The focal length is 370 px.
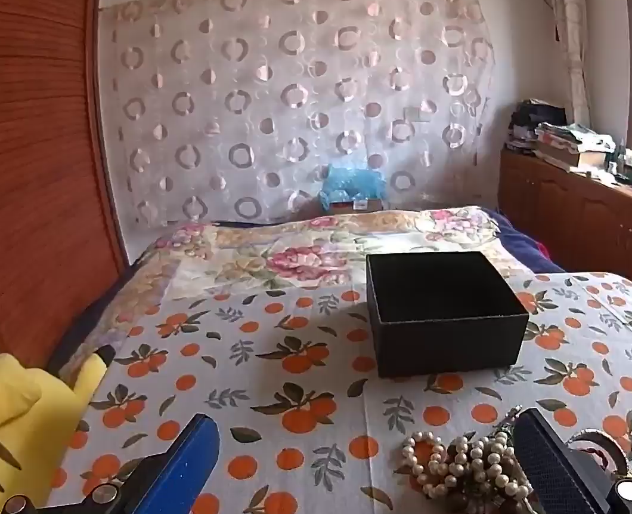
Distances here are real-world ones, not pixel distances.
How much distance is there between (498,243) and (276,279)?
2.652 ft

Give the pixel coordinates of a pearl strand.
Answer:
(457, 464)

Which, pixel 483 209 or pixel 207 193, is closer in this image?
pixel 483 209

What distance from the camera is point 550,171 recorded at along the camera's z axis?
1630mm

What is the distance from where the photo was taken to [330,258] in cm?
121.2

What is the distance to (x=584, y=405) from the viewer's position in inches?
8.77

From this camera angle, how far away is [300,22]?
177.5cm

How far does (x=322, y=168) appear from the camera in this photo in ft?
7.010

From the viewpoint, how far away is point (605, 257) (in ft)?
4.131

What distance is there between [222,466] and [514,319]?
0.818ft

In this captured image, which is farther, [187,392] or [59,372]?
[59,372]

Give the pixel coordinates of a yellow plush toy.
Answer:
(10, 443)

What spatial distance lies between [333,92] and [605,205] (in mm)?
1528

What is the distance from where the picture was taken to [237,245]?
4.553 ft

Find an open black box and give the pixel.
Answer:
[445, 315]

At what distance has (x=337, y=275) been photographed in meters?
1.086

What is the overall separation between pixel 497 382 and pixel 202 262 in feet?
3.730

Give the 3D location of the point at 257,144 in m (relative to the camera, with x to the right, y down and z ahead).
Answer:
(-0.344, -0.653, 2.040)

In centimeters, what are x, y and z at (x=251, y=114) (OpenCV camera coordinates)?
(-38.0, -81.4, 197.1)

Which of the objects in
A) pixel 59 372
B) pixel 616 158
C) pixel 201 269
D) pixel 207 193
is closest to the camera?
pixel 59 372
